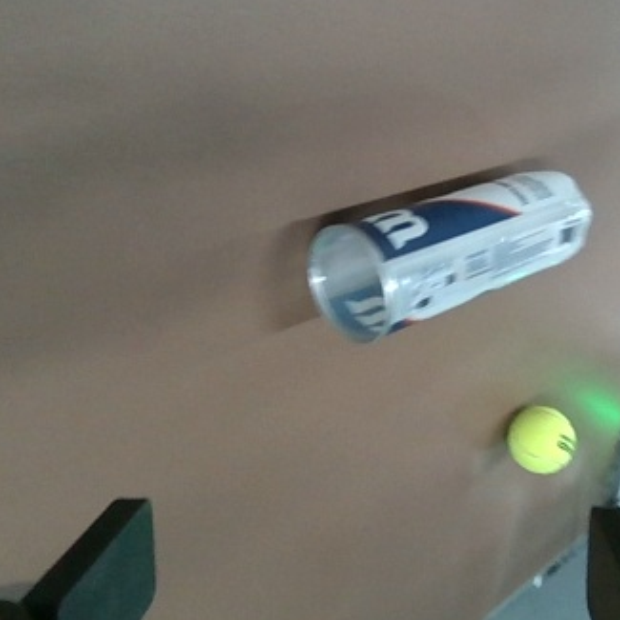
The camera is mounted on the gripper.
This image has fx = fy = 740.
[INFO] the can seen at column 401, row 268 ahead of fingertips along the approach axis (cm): 27
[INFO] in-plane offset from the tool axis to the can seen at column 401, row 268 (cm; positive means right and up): (0, 4)
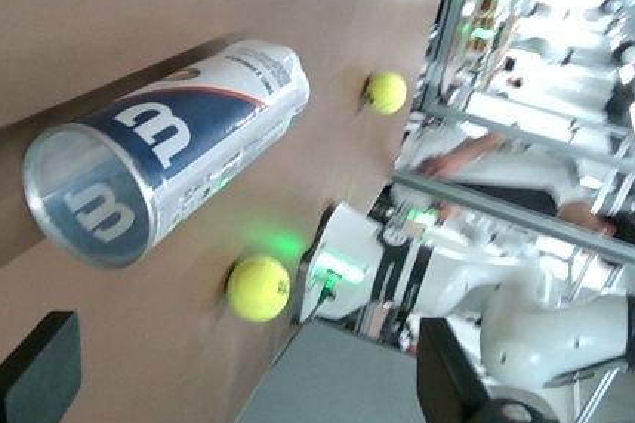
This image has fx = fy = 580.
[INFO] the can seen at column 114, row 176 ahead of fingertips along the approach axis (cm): 10
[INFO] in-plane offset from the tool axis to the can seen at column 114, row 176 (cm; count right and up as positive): (-7, 3)
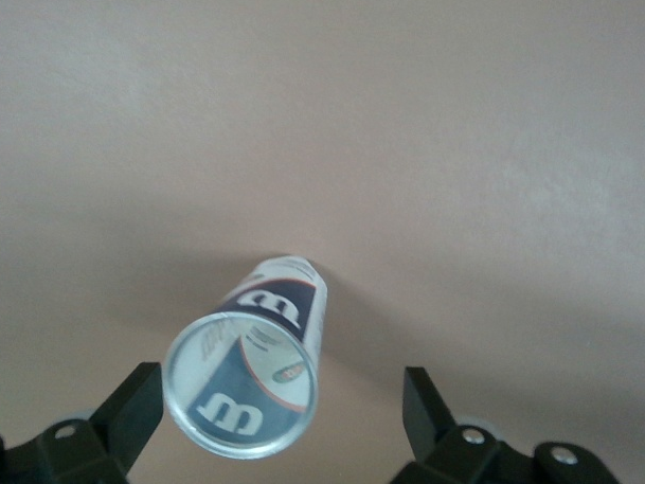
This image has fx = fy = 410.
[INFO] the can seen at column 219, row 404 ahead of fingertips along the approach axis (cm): 7
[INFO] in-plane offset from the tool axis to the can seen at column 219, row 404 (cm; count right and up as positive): (-4, -4)
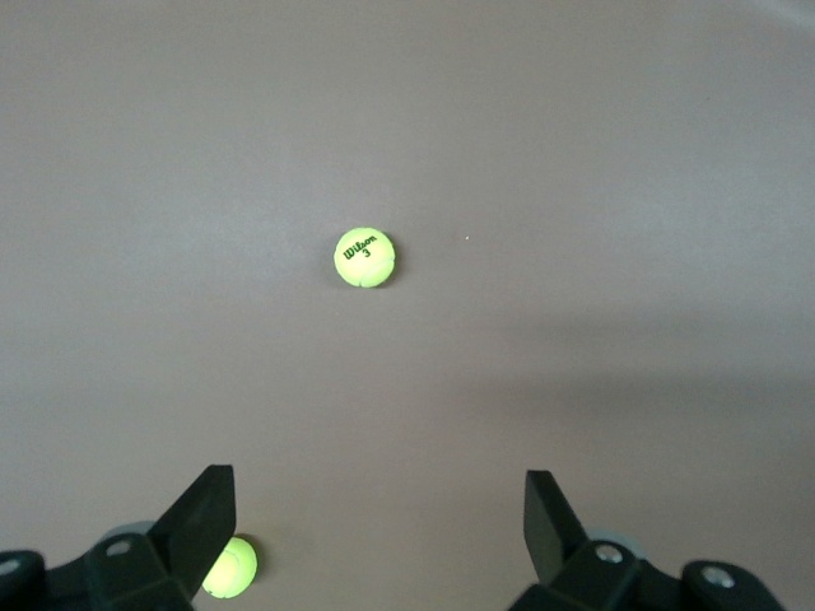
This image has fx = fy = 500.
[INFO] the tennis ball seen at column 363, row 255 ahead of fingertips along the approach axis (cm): 39
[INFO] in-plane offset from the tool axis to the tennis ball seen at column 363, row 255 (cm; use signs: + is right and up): (-4, 9)
